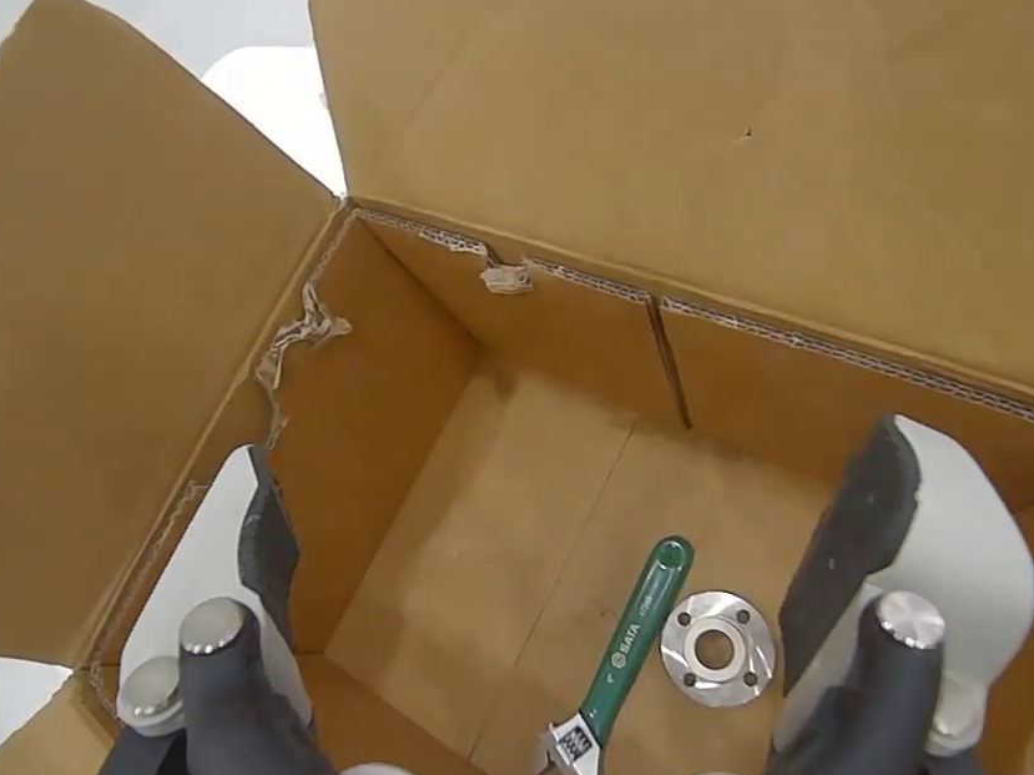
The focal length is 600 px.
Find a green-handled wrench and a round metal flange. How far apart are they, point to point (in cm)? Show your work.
Green-handled wrench: at (626, 650), depth ≈ 31.5 cm
Round metal flange: at (717, 650), depth ≈ 30.0 cm
Difference in the image plane ≈ 4.5 cm
Depth difference = 31.5 − 30.0 = 1.5 cm
Straight-line distance = √(difference in the image plane² + depth difference²) = √(4.5² + 1.5²) = 4.7 cm
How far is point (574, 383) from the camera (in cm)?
36.4
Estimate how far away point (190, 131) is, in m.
0.218
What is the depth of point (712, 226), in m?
0.179
